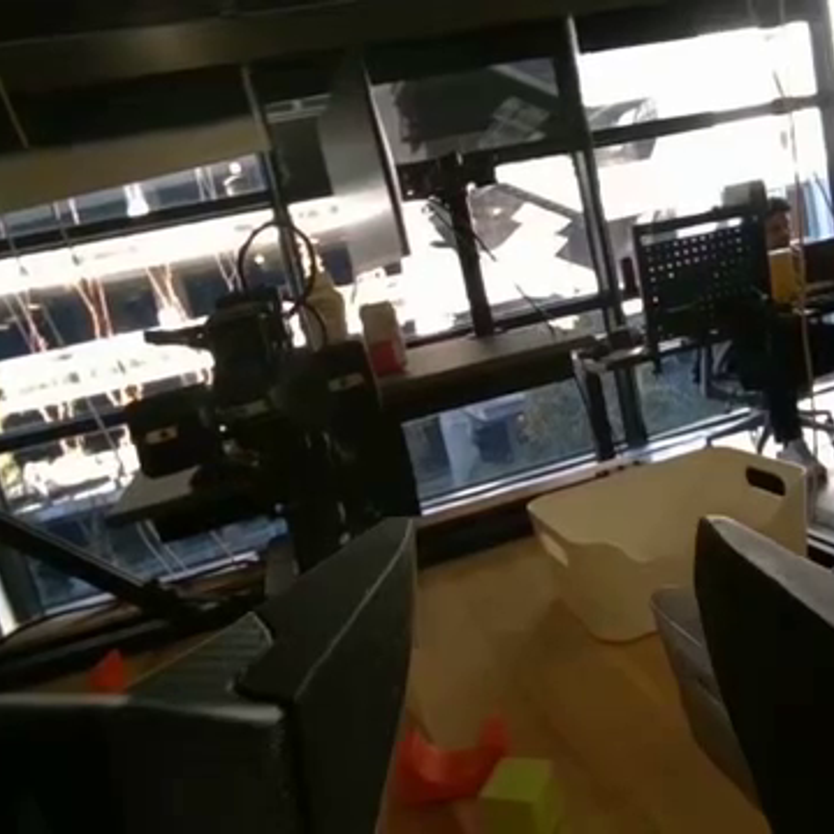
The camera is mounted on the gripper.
Per the end effector's camera, does it need to go up or down to point at the light green block?
down

How far should the end effector advance along its axis to be level with the light green block, in centimeters?
17.8 centimeters

